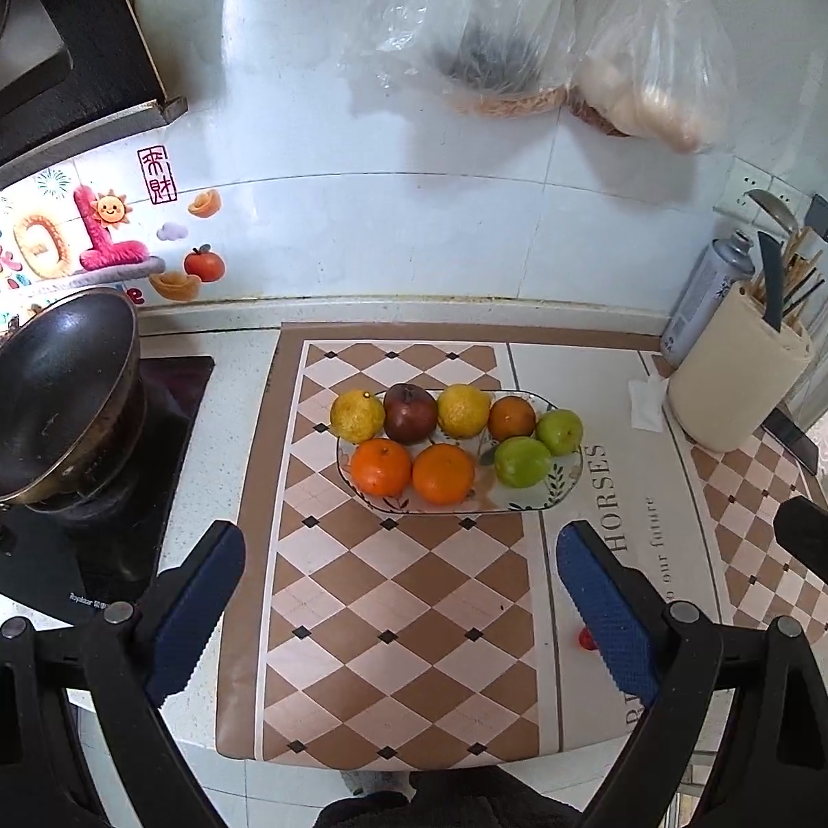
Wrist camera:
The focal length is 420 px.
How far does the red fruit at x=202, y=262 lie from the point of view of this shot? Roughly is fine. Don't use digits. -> fifty-two centimetres
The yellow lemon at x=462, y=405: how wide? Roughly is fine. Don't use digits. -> six centimetres
